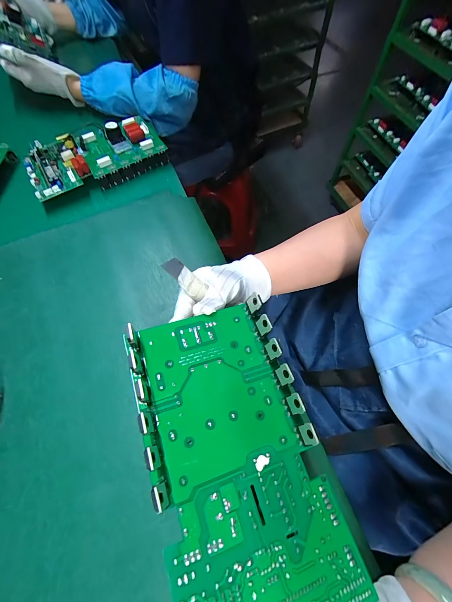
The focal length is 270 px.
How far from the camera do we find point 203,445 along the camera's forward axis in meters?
0.211

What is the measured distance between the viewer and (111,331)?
0.350 metres

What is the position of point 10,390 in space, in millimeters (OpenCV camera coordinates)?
(-252, 105, 320)

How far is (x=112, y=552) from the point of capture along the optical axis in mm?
252

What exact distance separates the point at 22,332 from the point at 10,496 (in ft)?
0.598

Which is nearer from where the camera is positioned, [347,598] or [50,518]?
[347,598]

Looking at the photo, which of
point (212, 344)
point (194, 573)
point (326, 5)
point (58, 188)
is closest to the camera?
point (194, 573)

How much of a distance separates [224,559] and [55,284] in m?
0.378

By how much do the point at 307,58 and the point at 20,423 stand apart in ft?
6.013

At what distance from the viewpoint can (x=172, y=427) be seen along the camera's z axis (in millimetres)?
215

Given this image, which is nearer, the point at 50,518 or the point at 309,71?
the point at 50,518

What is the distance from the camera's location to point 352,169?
3.786 feet

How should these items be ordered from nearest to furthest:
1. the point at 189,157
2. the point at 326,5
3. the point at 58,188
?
the point at 58,188 → the point at 189,157 → the point at 326,5

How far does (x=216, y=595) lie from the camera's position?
6.80 inches

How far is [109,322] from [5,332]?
0.136 m

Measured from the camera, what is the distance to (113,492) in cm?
27.5

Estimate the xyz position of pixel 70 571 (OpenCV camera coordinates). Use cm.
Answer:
(-14.0, 24.4, 24.6)

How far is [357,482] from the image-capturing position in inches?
13.29

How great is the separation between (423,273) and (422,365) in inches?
3.47

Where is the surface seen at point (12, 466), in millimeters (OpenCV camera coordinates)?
(-223, 173, 284)

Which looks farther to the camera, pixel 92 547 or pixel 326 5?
pixel 326 5

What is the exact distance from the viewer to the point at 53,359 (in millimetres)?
337

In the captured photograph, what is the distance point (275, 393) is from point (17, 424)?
28.9 cm
